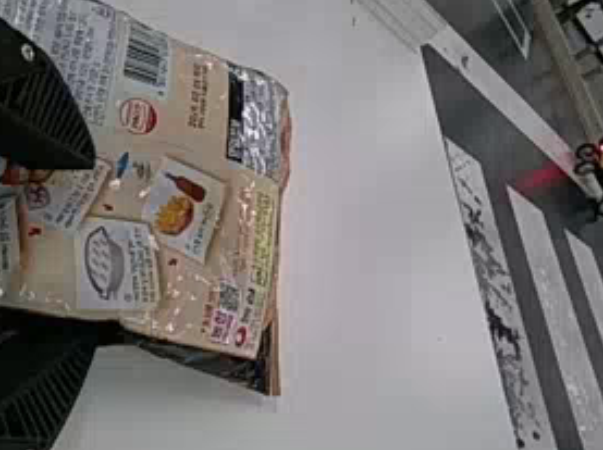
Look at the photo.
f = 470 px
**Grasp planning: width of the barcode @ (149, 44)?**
around 1.6 cm

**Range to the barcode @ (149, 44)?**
around 20.4 cm

